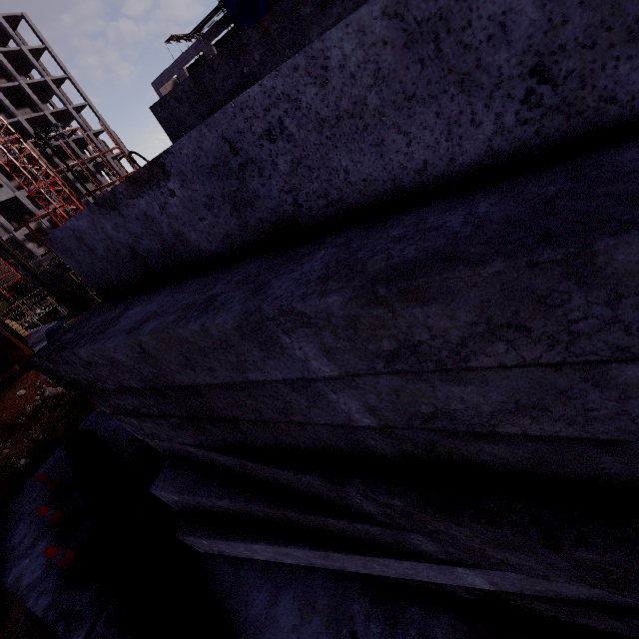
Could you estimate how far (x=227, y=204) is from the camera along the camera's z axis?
134 cm

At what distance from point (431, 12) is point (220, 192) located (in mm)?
897

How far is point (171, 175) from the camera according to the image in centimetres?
134

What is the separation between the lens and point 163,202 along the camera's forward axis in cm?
146

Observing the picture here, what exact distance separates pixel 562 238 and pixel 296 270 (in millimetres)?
706

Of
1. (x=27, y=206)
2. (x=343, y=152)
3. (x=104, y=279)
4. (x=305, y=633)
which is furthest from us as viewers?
(x=27, y=206)

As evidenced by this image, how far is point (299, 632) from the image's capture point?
2301 millimetres

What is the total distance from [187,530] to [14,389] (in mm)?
11921

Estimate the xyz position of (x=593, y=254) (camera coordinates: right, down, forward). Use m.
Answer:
(0.47, -0.11, 0.55)

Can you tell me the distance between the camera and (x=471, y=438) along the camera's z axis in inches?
40.9

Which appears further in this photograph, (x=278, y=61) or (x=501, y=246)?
(x=278, y=61)

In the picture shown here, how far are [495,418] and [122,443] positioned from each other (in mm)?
6050

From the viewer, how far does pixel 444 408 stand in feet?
3.16

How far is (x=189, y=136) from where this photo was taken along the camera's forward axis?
3.91ft

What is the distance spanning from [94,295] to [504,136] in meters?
13.6

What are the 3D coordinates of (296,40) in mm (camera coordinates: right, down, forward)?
(-173, -2052, 2350)

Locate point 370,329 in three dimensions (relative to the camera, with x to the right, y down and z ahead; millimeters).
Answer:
(135, 27, 838)

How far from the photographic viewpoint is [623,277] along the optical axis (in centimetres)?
56

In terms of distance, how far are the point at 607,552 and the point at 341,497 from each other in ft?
3.07

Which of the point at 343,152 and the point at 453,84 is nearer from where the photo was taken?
the point at 453,84

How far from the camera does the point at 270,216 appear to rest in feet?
4.26

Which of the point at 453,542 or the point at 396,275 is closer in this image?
the point at 396,275

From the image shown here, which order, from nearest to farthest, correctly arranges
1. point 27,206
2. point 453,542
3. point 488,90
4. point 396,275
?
point 396,275 → point 488,90 → point 453,542 → point 27,206
